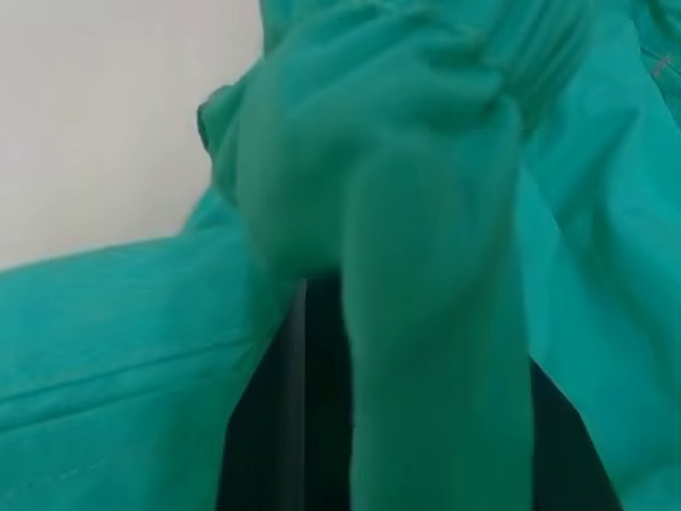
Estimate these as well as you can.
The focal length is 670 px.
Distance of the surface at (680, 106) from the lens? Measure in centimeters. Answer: The surface at (680, 106) sits about 16.4 cm away.
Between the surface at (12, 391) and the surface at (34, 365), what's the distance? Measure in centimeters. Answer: I'd say 0.5 cm.
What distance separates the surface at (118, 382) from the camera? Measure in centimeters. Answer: Looks like 10.2 cm.
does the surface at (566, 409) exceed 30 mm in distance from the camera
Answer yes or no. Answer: yes
